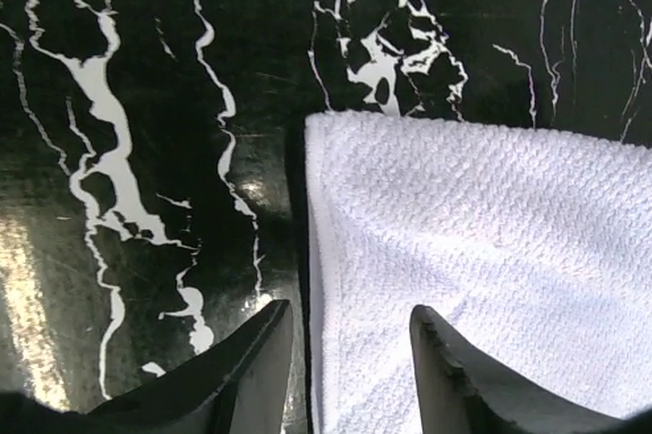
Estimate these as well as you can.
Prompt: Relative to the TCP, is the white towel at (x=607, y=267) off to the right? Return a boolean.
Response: true

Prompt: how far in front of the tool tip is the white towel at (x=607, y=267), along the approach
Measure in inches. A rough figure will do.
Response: 2

